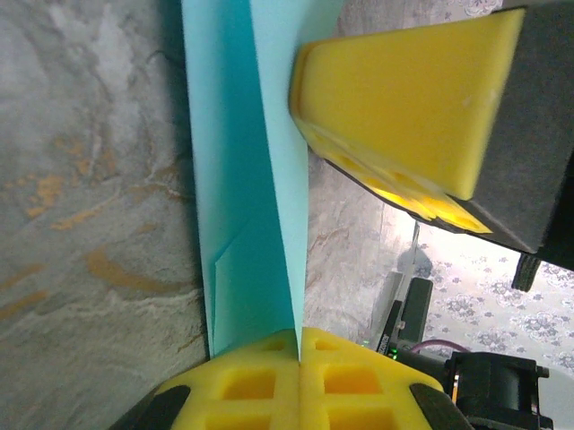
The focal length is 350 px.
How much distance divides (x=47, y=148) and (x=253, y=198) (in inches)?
1.52

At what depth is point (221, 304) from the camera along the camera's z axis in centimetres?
7.5

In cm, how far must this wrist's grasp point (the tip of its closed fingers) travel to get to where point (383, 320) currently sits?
31.0

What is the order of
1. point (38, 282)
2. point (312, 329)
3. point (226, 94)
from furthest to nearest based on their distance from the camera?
point (312, 329) > point (226, 94) > point (38, 282)

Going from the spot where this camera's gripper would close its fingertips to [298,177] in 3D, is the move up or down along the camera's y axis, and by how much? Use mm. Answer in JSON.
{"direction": "up", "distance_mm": 44}

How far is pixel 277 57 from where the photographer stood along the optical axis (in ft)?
0.221

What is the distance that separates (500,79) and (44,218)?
7.6 centimetres

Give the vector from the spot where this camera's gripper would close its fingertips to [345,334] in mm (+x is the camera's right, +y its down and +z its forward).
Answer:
(31, 36, 116)

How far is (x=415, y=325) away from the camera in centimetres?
53.3

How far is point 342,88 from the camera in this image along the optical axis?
69 mm

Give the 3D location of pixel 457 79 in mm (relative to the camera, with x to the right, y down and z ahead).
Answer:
(31, -25, 64)

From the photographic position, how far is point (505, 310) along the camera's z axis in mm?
631

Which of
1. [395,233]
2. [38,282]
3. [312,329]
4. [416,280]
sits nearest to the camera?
[38,282]

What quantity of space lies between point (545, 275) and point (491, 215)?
2.067 ft

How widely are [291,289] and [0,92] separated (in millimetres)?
63

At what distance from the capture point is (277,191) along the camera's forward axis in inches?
2.98

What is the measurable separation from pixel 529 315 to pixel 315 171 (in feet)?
2.198

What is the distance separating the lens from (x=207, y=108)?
0.060 m

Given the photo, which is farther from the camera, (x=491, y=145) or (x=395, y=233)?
(x=395, y=233)

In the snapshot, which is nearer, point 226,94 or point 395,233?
point 226,94

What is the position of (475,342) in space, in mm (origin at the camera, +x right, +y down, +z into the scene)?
(360, 248, 681)

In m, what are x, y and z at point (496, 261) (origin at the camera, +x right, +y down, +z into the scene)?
(0.351, 0.078, 0.599)

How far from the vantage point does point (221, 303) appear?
0.245 feet

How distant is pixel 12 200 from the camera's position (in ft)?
0.124

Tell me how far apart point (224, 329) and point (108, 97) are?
52mm

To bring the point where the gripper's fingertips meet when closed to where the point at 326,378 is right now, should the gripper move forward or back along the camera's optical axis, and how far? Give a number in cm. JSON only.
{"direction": "back", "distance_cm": 2.4}

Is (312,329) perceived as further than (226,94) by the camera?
Yes
